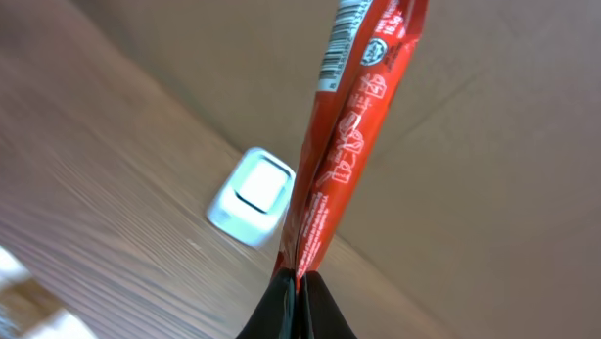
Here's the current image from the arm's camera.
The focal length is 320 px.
Operator: I'm wondering how far point (202, 146) is from point (408, 219). Answer in cm.
Robot: 37.8
Operator: What's the range from the camera to point (408, 219) in cm?
Robot: 52.1
Operator: As seen in the photo, which lies farther from the camera: point (192, 303) or point (92, 59)?
Robot: point (92, 59)
Operator: Which one is farther, camera-wise: point (219, 217) or point (202, 146)?
Robot: point (202, 146)
Operator: distance from point (192, 303) to point (219, 217) in cm?
Robot: 12.5
Operator: Please tell me whether point (288, 91) or point (403, 46) is farther from the camera.
Robot: point (288, 91)
Operator: Estimate the distance that separates point (288, 91) and point (403, 46). Answer in cm.
Robot: 43.0
